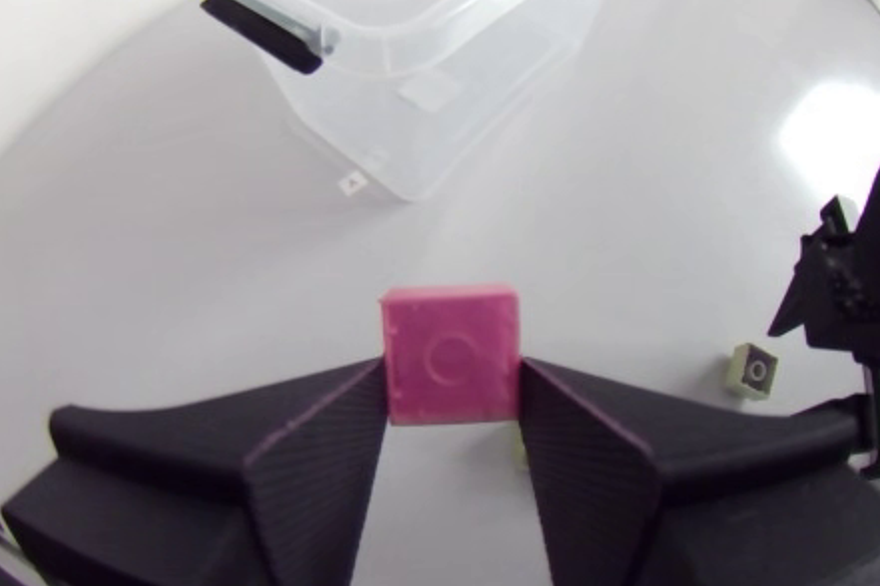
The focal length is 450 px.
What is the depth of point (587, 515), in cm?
6.1
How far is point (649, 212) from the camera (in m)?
0.317
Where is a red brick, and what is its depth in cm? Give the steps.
Pixel: (453, 353)
Opposite edges: (383, 358), (519, 353)
Apparent span = √((519 − 383)² + (358 − 353)²) = 136 px
True span ≈ 3.1 cm
Distance from the camera = focal length × true span ÷ apparent span = 450 × 3.1 ÷ 136 = 10.3 cm
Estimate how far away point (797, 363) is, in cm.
27.1
